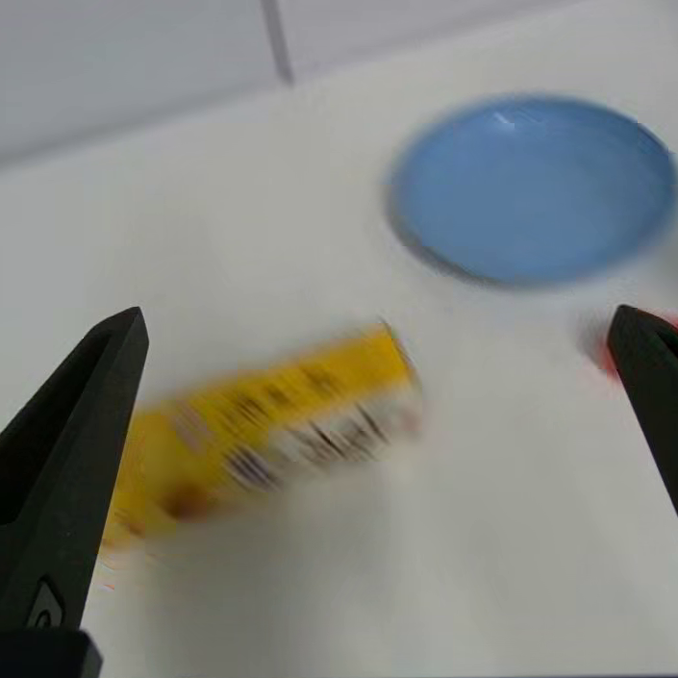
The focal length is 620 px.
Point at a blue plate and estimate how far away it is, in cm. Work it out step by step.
Position in the image: (537, 186)
Opposite edges: (392, 190), (677, 190)
Size in pixels = 677 − 392 = 285 px
Physical size ≈ 19.8 cm
Distance from the camera = focal length × physical size ÷ size in pixels = 620 × 19.8 ÷ 285 = 43.1 cm
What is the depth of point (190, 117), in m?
0.59
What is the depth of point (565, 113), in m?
0.49
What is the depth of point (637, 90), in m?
0.52
